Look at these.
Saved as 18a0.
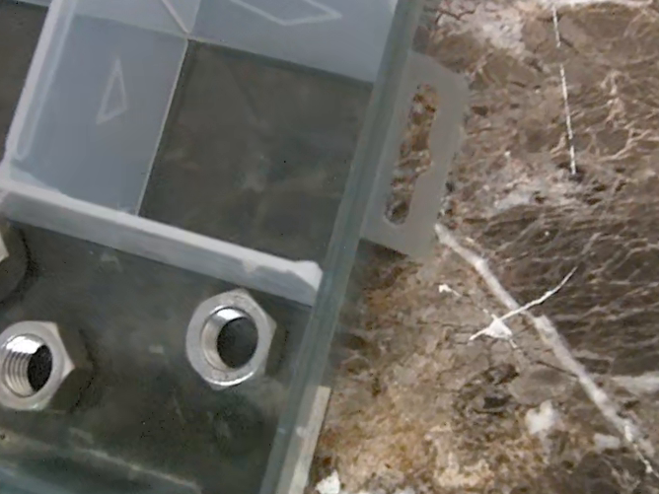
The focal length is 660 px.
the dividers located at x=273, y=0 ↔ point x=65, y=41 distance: 2.0 inches
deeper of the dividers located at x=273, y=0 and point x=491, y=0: Point x=491, y=0
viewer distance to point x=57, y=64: 6.5 inches
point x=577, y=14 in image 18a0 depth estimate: 7.9 inches
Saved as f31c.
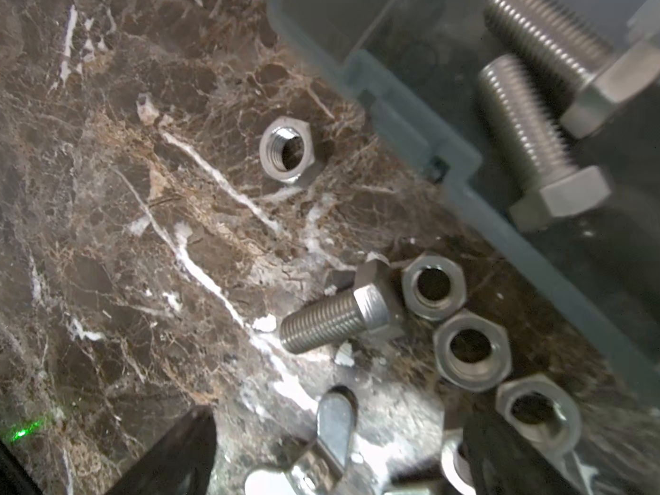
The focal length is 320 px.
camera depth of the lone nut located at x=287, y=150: 5.5 inches
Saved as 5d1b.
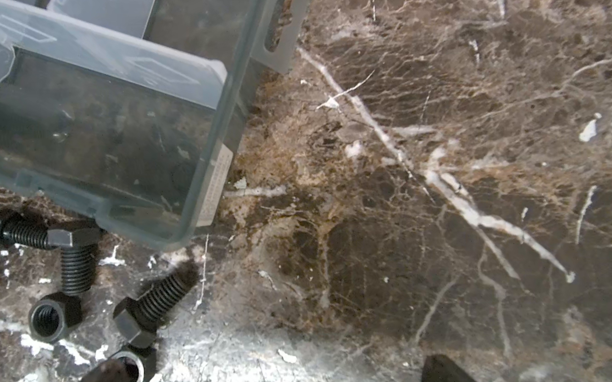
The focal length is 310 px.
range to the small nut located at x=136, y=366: 6.0 inches
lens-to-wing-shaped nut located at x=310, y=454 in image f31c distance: 5.0 inches
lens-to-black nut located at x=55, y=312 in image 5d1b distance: 6.2 inches
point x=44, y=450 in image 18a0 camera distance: 7.8 inches
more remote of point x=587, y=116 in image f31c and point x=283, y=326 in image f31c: Point x=283, y=326 in image f31c
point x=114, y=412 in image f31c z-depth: 7.3 inches
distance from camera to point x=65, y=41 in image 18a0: 6.5 inches
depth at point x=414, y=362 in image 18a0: 7.3 inches
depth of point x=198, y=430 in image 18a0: 7.6 inches
